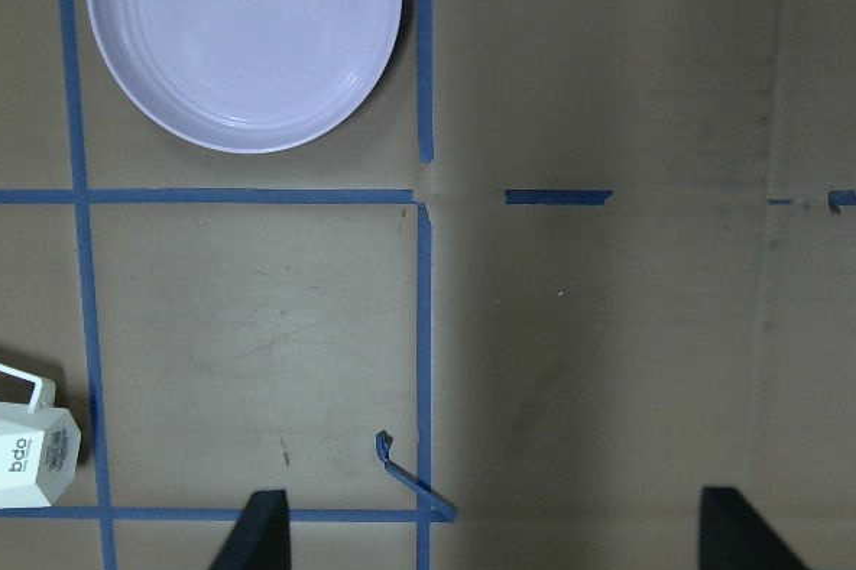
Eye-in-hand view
[request] How far is the white cup near (23, 462) from the end of the gripper fingers? Tell me briefly.
[reply] Straight-line range from the fingertips to the white cup near (23, 462): 404mm.
